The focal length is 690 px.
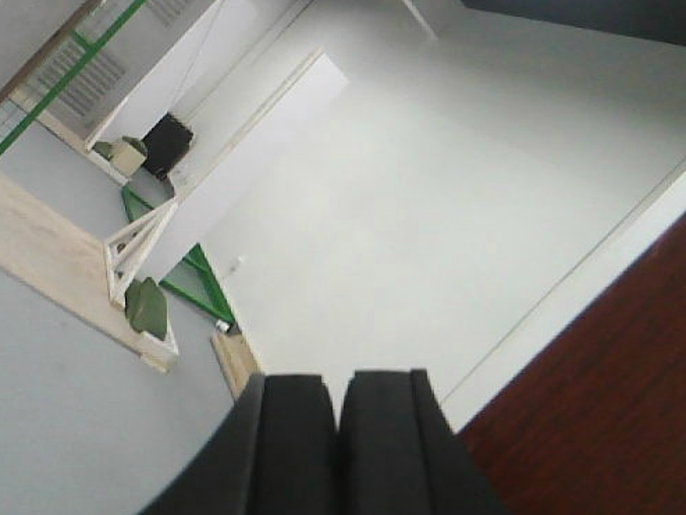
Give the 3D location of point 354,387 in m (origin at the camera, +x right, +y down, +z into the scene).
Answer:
(0.002, 0.022, 0.117)

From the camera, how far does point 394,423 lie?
101 millimetres

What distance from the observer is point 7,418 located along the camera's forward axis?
6.310ft

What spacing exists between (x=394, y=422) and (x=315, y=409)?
12 mm

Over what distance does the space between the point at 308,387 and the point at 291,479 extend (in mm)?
25

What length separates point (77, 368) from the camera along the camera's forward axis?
2.43 m

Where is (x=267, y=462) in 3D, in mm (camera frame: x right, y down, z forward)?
(-10, 28, 94)

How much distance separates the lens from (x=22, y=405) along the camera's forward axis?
2.03 metres

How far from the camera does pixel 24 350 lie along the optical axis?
224.8 centimetres

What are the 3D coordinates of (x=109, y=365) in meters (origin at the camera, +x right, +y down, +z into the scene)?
(-0.897, 0.413, 2.645)

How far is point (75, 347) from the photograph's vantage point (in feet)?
8.33

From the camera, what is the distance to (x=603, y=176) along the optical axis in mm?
2939

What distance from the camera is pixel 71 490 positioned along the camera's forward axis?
190.4cm

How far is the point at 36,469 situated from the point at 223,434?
1.99m

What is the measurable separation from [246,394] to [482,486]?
0.05 meters

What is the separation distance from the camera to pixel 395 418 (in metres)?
0.10

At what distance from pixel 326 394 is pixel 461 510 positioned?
0.04 metres
